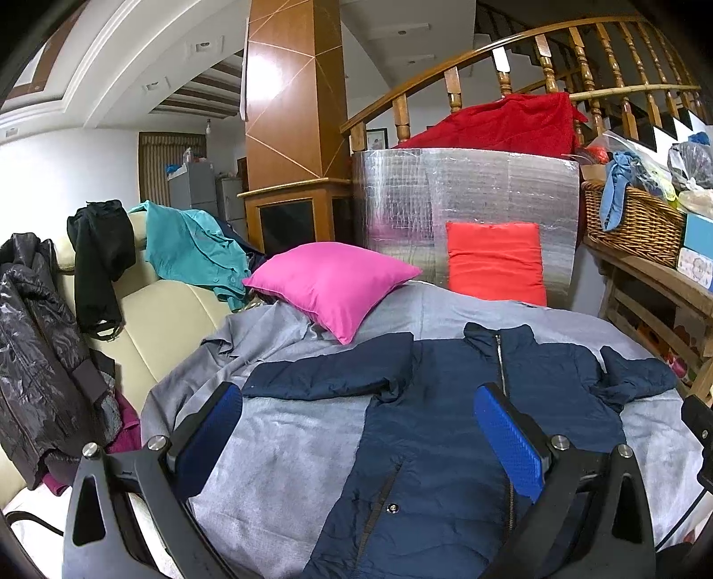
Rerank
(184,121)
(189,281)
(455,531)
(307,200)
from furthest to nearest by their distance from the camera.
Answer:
(184,121)
(307,200)
(189,281)
(455,531)

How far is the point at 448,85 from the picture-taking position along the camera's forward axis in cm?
86.8

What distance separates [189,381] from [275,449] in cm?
29.6

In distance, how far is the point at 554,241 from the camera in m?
0.91

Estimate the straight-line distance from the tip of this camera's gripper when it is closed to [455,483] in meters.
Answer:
0.28

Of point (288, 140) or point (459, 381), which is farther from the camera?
point (288, 140)

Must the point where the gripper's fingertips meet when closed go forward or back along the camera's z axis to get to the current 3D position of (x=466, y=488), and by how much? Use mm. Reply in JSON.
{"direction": "forward", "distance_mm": 141}

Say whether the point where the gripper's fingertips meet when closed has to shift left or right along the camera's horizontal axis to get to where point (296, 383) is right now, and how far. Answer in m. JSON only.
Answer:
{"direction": "left", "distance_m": 0.115}

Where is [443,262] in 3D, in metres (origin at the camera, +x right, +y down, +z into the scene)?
(0.382, -0.189, 1.156)

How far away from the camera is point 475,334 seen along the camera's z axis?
0.57 metres

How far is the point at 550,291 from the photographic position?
99.0cm

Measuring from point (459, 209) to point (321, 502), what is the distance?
3.623 ft

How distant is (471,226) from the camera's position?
1012 millimetres

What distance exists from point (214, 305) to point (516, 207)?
1.17 m

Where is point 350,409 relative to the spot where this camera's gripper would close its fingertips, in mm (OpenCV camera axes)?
(-11, 151, 331)

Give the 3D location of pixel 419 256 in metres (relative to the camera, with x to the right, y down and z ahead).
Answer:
(0.277, -0.217, 1.185)

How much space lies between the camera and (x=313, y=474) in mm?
336

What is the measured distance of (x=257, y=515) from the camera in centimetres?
26.9

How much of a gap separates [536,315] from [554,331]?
0.442ft

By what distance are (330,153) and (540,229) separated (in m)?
0.94

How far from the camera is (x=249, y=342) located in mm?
667

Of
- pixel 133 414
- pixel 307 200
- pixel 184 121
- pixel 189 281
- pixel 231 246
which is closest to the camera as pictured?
pixel 133 414

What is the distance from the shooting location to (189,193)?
131.62 inches

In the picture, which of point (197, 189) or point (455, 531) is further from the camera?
point (197, 189)

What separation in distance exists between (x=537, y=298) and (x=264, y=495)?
3.285 feet

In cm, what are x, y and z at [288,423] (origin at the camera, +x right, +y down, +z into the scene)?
(-11.9, 20.5, 43.3)
